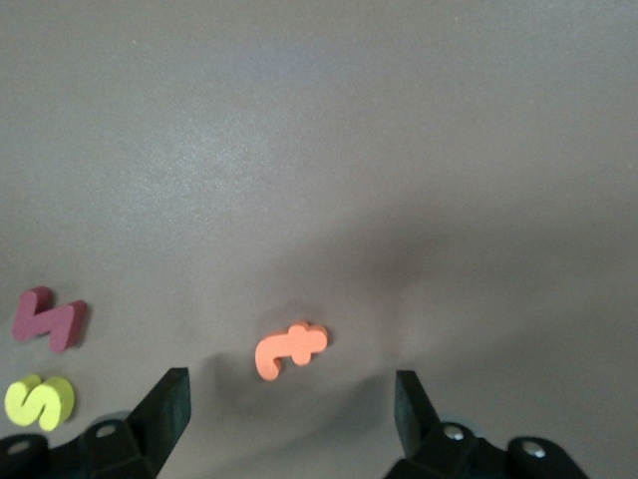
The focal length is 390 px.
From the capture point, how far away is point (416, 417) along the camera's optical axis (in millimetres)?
117

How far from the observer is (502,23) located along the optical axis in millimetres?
149

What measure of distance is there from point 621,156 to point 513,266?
60mm

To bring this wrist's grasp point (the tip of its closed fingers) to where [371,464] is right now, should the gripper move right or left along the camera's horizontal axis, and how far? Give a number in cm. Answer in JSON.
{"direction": "right", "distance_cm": 3.2}

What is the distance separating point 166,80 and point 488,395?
0.187 m

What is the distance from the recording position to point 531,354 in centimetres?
15.8

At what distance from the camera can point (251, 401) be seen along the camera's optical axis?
166mm

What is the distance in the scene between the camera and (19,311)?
6.28 inches

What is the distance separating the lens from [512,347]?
0.519 ft

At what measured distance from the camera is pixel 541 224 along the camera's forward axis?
15.4 cm

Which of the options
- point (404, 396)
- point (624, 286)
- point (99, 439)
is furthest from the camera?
point (624, 286)

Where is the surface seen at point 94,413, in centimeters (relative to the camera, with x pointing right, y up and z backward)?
(-10.1, -7.7, -17.0)

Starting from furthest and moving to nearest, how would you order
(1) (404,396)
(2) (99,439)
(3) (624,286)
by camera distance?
(3) (624,286), (1) (404,396), (2) (99,439)

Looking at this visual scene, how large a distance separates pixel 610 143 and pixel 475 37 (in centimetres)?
6.8

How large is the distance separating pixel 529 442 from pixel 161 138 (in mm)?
165

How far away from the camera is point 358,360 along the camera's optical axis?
0.162m

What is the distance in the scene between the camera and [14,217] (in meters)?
0.166

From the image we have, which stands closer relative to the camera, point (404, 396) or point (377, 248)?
point (404, 396)

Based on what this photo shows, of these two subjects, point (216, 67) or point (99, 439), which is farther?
point (216, 67)

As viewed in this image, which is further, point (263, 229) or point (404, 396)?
point (263, 229)

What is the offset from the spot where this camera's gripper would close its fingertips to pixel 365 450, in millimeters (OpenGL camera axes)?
(30, -30, -1)

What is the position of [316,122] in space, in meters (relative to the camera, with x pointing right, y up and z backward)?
(-0.002, 0.048, -0.156)

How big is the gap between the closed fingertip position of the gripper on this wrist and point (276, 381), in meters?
0.008

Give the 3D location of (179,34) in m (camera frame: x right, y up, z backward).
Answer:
(-0.058, 0.085, -0.157)

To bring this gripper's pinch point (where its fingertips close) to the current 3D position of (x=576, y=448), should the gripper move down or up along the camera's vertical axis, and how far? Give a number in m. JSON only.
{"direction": "down", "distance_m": 0.027}

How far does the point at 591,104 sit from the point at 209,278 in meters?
0.169

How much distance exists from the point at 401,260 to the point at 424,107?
62mm
